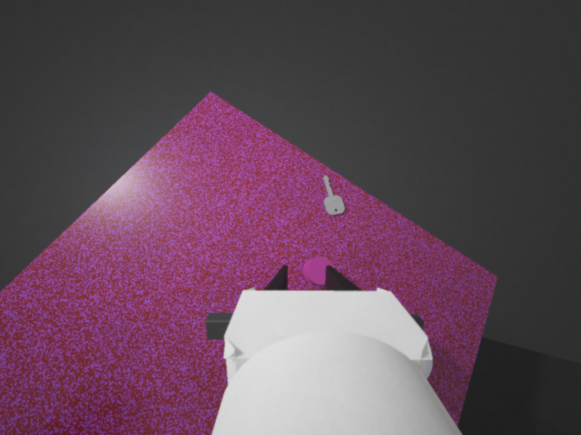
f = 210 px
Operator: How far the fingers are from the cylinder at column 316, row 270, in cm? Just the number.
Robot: 10.8
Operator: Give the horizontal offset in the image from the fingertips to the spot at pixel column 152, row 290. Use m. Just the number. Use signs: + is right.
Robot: -0.168
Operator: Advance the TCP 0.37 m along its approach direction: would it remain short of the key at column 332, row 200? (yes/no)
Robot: no
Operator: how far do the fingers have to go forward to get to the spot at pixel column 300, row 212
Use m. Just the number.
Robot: 0.157
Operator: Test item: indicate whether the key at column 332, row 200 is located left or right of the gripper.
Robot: right
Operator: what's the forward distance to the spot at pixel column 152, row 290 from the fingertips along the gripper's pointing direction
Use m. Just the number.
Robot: 0.086
